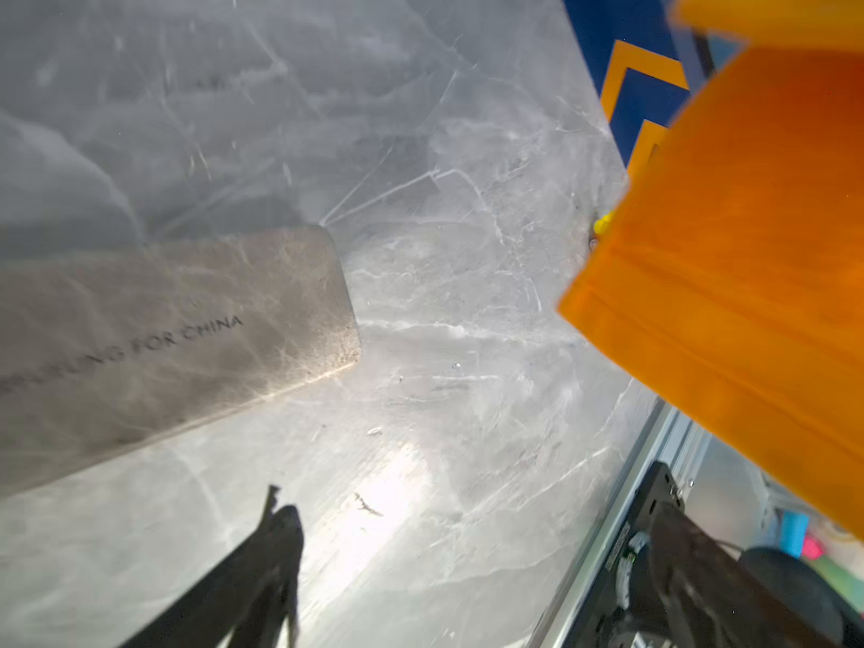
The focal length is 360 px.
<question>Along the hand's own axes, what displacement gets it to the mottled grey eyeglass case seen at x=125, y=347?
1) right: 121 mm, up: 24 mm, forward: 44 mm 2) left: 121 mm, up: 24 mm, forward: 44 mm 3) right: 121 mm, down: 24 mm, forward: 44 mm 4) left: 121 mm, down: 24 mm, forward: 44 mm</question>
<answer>2</answer>
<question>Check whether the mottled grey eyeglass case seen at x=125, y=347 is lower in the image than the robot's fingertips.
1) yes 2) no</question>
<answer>2</answer>
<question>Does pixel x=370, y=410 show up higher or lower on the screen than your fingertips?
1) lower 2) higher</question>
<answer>2</answer>
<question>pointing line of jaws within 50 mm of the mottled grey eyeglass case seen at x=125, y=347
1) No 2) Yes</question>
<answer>1</answer>
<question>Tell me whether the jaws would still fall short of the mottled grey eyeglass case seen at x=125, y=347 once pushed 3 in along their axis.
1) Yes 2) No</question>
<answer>2</answer>
